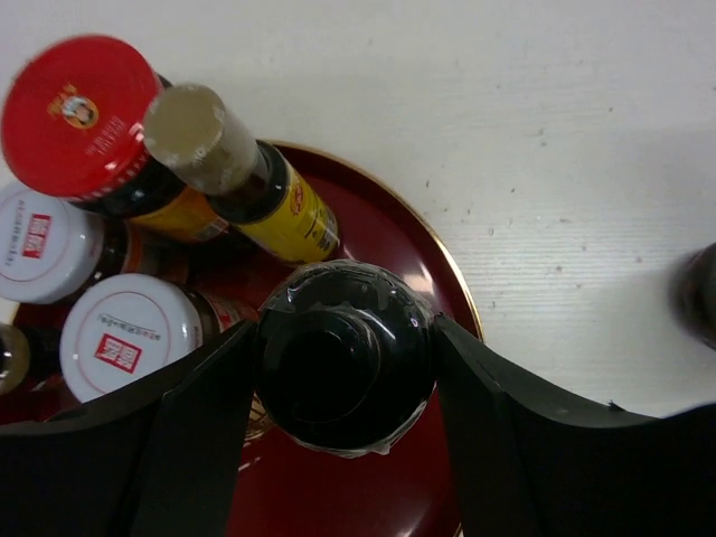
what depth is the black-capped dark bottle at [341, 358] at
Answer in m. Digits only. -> 0.110
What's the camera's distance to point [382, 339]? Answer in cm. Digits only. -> 12.2
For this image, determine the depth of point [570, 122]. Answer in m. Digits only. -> 0.274
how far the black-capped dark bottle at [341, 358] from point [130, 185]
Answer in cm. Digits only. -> 11.5
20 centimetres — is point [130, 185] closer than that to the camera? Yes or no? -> Yes
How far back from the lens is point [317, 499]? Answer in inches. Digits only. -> 10.1
